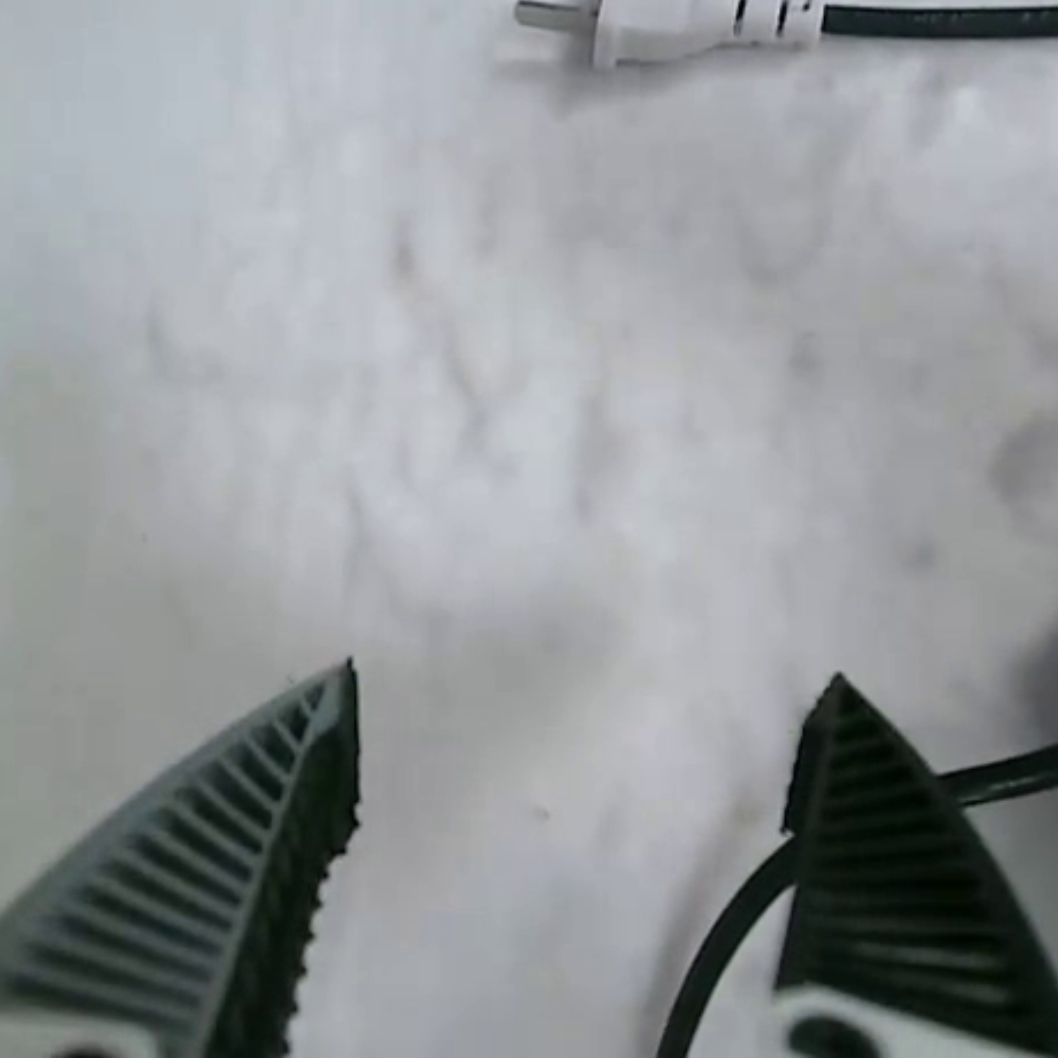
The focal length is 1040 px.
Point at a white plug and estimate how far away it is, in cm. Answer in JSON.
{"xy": [656, 12], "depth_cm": 18.0}
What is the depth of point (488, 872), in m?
0.166
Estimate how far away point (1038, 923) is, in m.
0.147
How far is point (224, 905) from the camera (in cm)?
8.9
